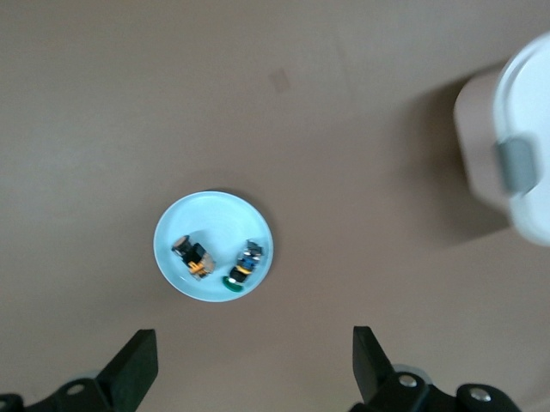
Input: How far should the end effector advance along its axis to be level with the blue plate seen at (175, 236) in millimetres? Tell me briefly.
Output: 370 millimetres in the pointing direction.
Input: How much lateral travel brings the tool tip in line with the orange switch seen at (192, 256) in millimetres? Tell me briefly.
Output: Should be 121 millimetres left.
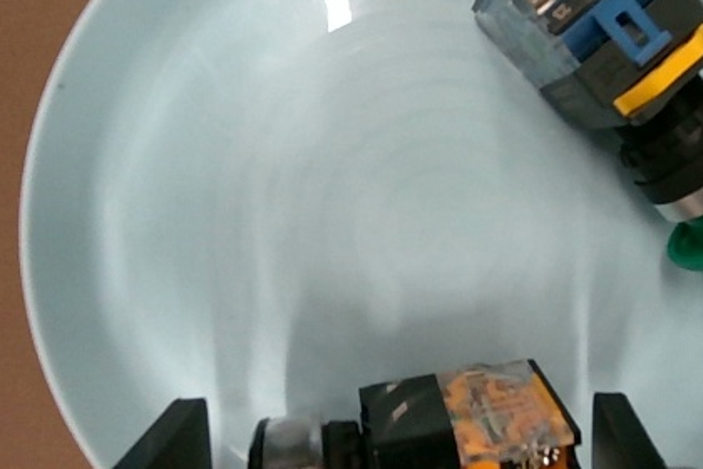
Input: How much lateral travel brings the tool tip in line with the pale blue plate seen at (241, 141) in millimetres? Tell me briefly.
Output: Should be 40 millimetres left.
